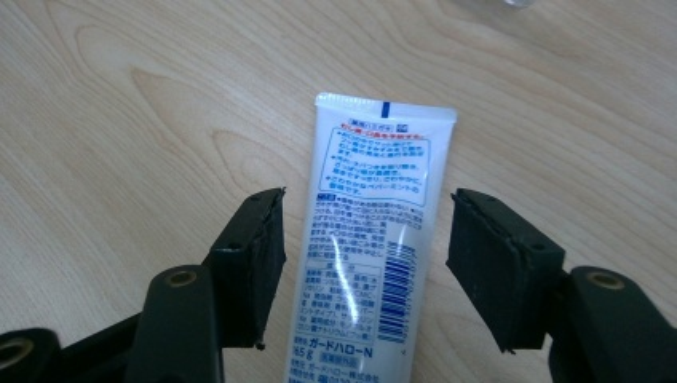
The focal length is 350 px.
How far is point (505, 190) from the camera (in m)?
0.149
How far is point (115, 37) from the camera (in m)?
0.178
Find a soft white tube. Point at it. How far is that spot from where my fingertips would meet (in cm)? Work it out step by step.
Where the fingertips would meet: at (365, 211), depth ≈ 11.2 cm
Soft white tube: at (382, 139), depth ≈ 15.0 cm
Forward = object depth − fingertip depth = 15.0 − 11.2 = 3.8 cm
Right of the fingertips ≈ 1.0 cm
Down from the fingertips ≈ -2.9 cm
Total distance = √(forward² + right² + down²) = √(3.8² + 1.0² + (-2.9)²) = 4.9 cm
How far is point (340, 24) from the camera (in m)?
0.173
